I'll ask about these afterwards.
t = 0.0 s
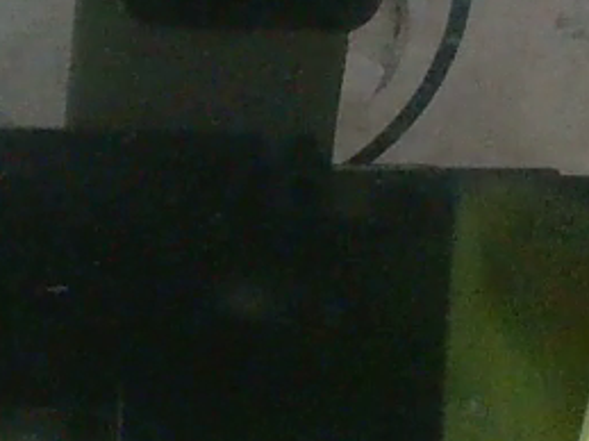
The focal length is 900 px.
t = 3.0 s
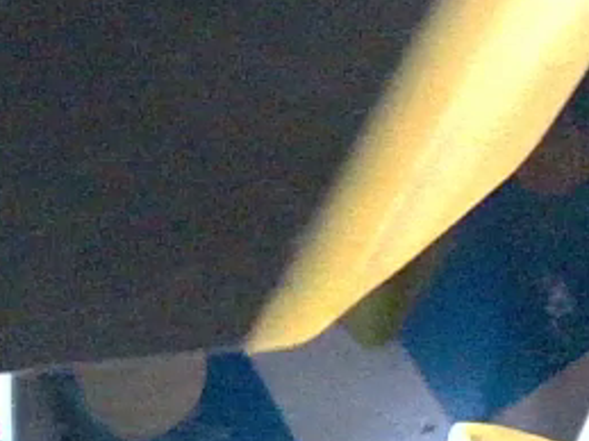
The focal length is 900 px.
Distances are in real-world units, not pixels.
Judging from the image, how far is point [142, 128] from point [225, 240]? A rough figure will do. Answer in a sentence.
That's roughly 12 millimetres.

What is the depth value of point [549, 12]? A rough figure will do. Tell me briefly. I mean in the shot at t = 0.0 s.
Approximately 80 millimetres.

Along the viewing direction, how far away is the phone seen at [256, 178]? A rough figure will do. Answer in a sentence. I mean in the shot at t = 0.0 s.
That's 79 millimetres.

